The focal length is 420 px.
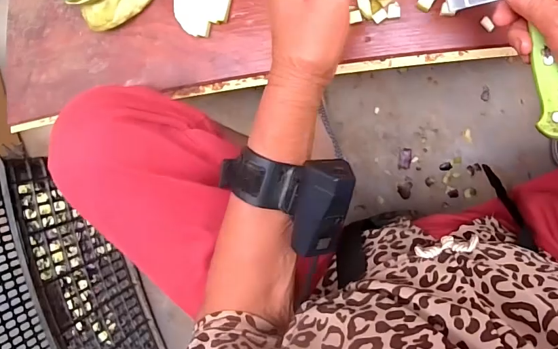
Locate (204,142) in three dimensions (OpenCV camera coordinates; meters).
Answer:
(-0.067, -0.027, 0.372)

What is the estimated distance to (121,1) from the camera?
15.69 inches

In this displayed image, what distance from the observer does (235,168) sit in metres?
0.305

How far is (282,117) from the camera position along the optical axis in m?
0.284

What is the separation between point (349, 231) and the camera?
1.431 feet

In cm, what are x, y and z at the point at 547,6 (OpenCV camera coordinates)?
(17.1, -11.0, 21.4)

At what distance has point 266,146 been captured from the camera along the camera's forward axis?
0.957 feet

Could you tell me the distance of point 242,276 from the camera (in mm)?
312

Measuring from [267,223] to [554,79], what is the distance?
230 millimetres

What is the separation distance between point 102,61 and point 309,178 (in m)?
0.314

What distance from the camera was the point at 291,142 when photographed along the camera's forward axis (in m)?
0.292

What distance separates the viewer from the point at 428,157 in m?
0.633

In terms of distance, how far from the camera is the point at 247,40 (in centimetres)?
39.7

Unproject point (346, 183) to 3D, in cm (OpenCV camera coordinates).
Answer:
(4.4, 0.6, 26.9)

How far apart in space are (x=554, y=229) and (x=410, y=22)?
0.238 meters
